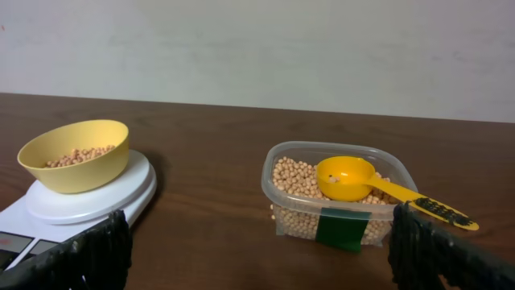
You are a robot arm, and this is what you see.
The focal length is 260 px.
distance from fingertips to the bowl @ 74,178: 267 mm.
lateral move to align with the yellow handled scoop: Right 107 mm.
the yellow handled scoop forward separation from the gripper tips along the approach axis: 166 mm.
